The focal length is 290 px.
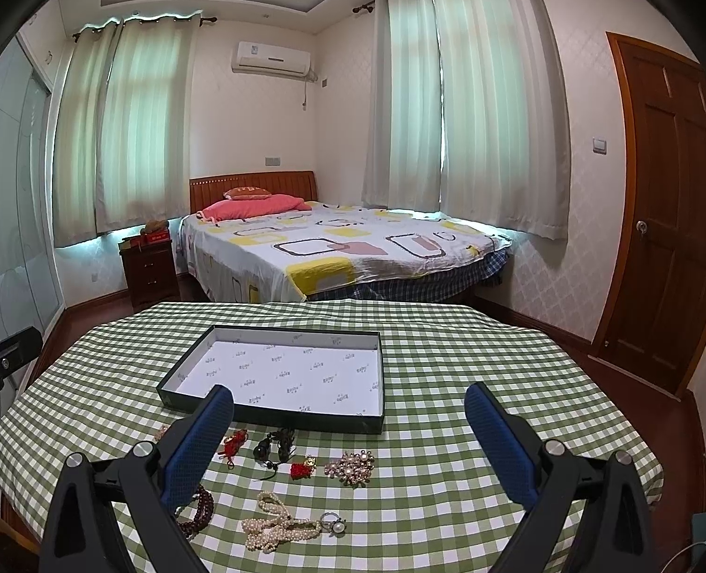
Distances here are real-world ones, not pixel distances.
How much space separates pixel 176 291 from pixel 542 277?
2.635 meters

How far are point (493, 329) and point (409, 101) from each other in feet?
6.178

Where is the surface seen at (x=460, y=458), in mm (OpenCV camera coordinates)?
(129, 199, 277)

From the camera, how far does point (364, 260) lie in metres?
0.884

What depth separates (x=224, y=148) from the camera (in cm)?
231.1

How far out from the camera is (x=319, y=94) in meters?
2.614

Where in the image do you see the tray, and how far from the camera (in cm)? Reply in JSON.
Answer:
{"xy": [281, 411], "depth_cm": 31.1}

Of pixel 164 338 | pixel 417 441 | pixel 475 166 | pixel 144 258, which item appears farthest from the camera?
pixel 144 258

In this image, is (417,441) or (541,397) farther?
(541,397)

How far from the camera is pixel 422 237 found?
4.303 feet

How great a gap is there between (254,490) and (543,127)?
6.044 feet

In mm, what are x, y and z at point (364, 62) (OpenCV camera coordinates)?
(116, -2072, 2042)

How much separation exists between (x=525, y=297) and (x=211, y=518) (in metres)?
1.840

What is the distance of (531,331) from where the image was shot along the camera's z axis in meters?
0.573

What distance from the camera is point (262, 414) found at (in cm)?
31.7

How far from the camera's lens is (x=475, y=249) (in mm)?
1354

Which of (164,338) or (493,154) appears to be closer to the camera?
(164,338)

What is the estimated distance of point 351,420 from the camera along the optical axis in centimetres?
31.1
